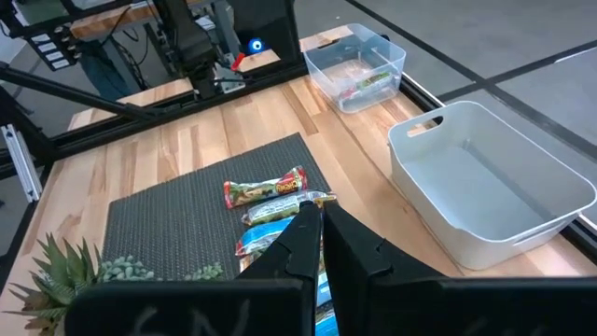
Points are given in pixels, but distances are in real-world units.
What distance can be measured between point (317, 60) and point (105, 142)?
506 millimetres

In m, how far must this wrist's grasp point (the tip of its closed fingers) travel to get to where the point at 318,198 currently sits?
0.316

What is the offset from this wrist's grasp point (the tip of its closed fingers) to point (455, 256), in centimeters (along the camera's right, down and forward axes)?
(17.4, 8.7, 23.9)

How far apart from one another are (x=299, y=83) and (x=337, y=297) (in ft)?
2.099

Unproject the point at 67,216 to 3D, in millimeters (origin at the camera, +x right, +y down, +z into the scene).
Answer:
(-401, 90, 528)

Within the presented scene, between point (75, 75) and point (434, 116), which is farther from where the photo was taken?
point (75, 75)

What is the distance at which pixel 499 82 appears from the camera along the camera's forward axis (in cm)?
187.1

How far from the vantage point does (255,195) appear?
46.1 centimetres

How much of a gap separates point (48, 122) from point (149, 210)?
9.218ft

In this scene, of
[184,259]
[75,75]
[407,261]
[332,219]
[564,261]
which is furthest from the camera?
[75,75]

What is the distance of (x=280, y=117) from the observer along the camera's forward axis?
0.611m

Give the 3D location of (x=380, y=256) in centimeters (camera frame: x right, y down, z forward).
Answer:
(1.9, 2.0, 6.7)

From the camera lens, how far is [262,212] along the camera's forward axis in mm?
424

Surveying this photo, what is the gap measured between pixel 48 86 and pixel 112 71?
4.072ft

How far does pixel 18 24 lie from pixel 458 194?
1.944 m

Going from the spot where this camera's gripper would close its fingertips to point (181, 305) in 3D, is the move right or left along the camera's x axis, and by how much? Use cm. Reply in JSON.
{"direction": "left", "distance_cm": 2.3}

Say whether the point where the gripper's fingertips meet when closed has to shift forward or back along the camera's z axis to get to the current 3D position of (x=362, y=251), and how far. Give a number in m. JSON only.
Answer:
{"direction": "back", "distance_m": 0.040}

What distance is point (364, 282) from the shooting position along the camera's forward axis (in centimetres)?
6.4

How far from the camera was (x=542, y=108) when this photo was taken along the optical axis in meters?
1.655

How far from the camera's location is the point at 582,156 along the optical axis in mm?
1400

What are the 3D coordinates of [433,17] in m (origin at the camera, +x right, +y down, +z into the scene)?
(1.205, -1.294, 2.642)

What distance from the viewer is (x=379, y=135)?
523 mm

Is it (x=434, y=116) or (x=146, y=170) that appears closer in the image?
(x=434, y=116)

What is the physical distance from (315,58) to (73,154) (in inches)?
22.70

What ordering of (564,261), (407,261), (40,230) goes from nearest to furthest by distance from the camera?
(407,261) < (564,261) < (40,230)

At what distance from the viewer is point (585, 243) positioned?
331mm

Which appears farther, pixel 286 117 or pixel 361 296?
pixel 286 117
